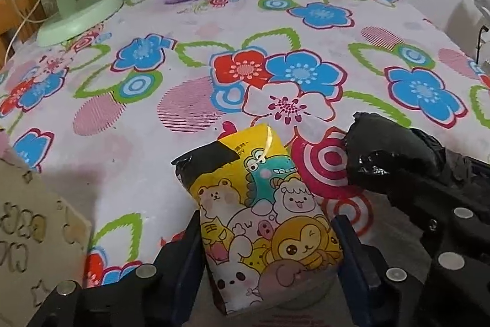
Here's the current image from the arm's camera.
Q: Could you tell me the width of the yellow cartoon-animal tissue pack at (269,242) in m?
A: 0.046 metres
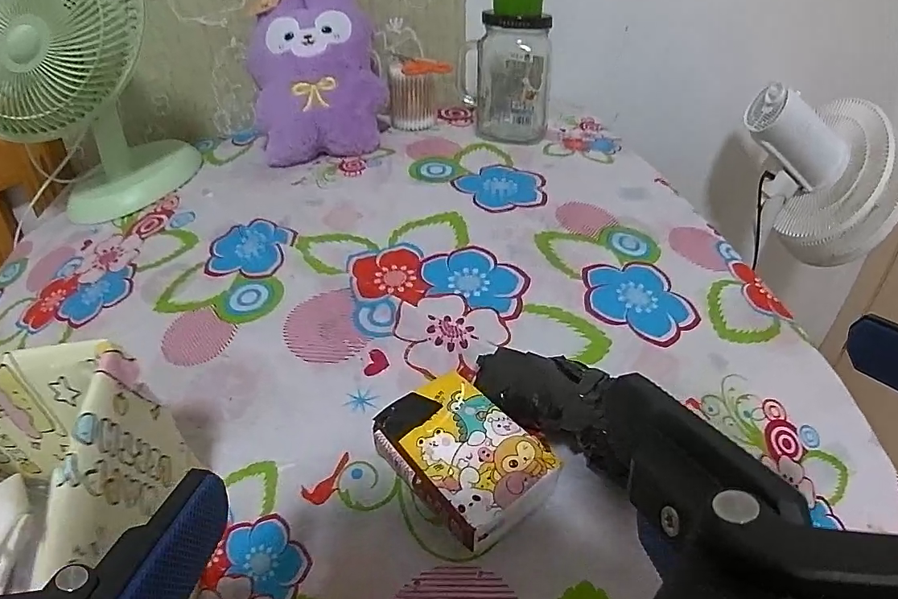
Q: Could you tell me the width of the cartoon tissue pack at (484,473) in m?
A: 0.052 metres
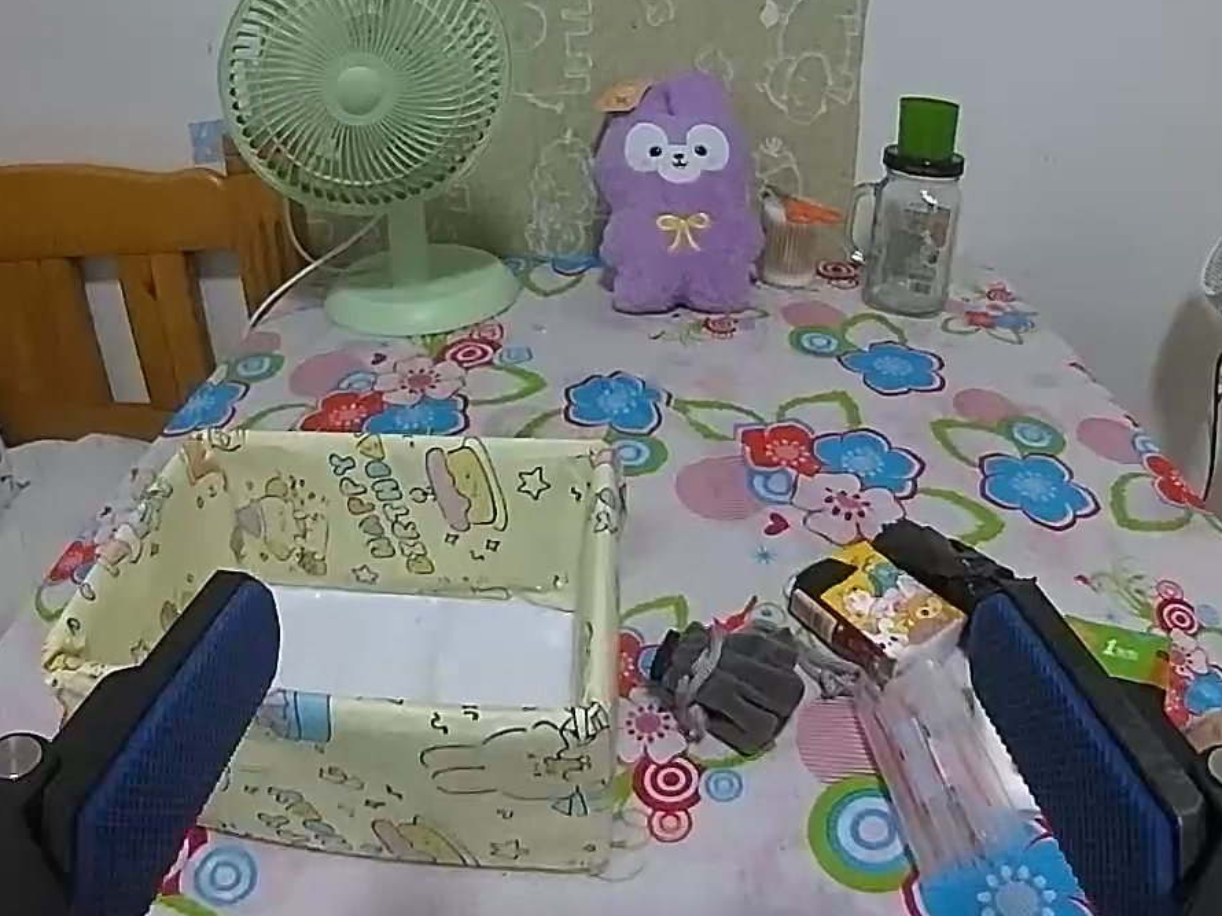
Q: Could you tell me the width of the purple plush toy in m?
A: 0.126 metres
